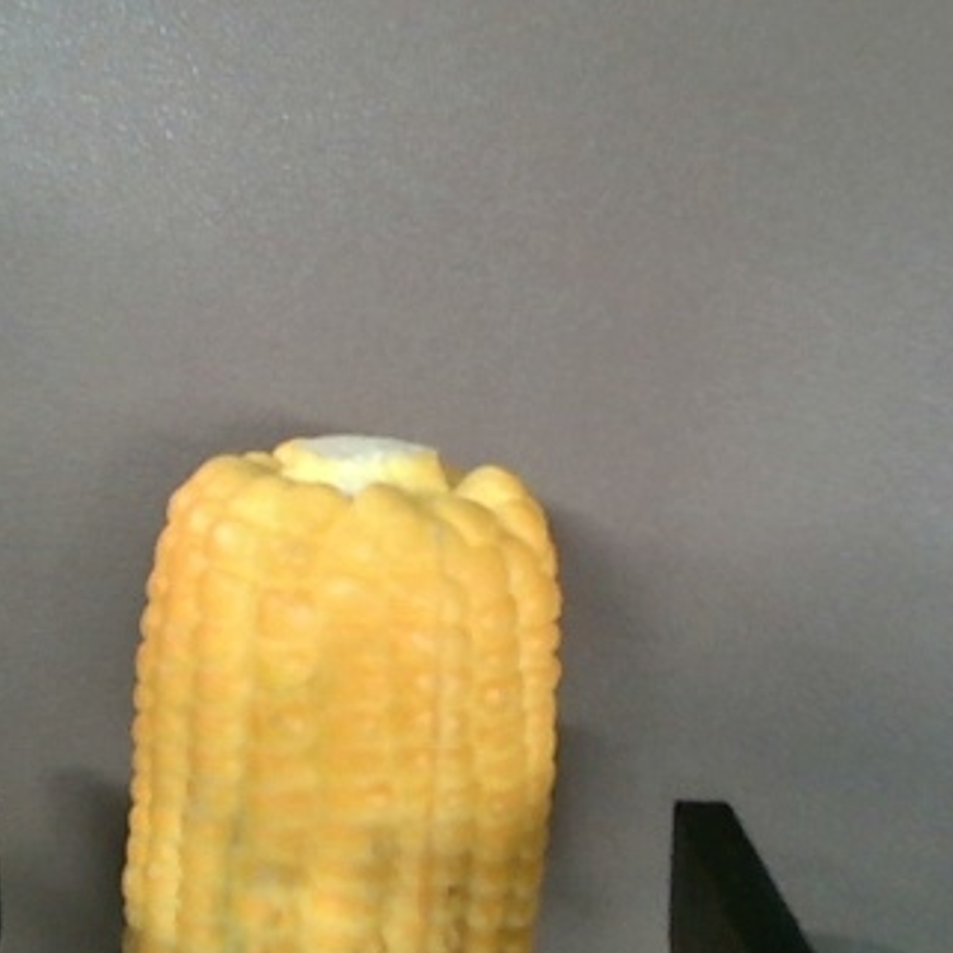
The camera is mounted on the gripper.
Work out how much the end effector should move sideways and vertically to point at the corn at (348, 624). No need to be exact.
right by 0.00 m / up by 0.04 m
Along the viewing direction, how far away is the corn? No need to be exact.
about 0.13 m
